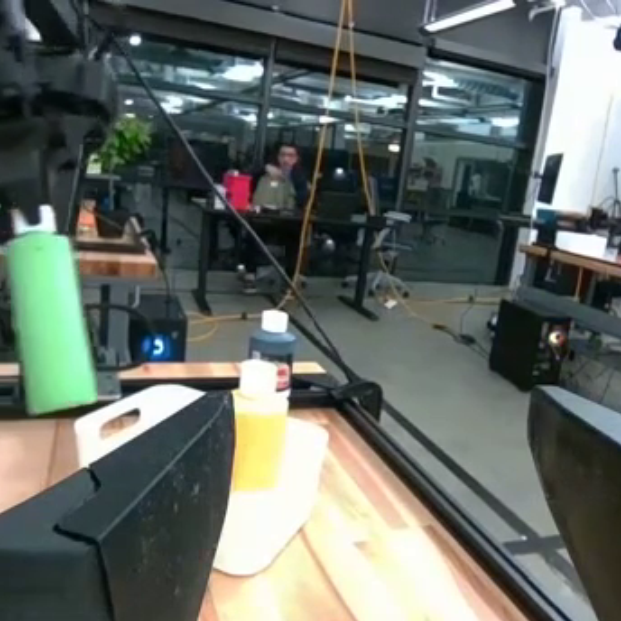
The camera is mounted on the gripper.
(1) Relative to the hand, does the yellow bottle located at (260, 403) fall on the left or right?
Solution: left
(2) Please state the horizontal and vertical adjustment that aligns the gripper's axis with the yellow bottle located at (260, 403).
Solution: 7 cm to the left, then 15 cm down
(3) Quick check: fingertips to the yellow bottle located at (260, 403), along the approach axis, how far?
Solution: 29 cm
